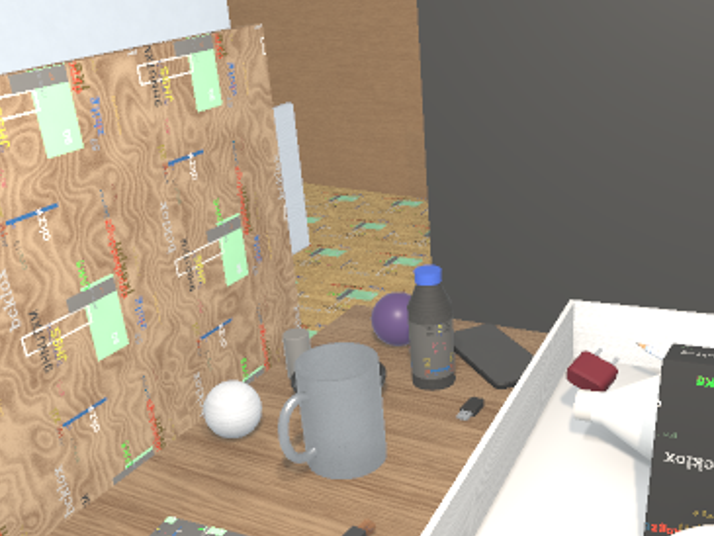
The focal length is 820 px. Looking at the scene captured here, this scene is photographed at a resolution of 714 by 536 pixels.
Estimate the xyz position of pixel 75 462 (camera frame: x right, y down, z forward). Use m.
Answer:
(-0.318, 0.220, 0.916)

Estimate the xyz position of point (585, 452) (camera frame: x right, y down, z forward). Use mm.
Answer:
(224, 181, 792)

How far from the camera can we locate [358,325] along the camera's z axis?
112.4cm

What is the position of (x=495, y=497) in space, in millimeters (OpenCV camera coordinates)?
(127, 210, 739)

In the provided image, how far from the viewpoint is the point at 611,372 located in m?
0.80

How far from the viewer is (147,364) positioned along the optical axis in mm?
1000

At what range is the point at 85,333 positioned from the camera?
35.91 inches

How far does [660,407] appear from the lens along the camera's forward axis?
0.62m

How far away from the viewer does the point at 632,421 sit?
740 millimetres

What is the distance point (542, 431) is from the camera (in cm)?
83.4

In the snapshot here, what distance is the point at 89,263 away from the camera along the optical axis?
908 mm

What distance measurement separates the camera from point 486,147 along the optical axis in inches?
51.26
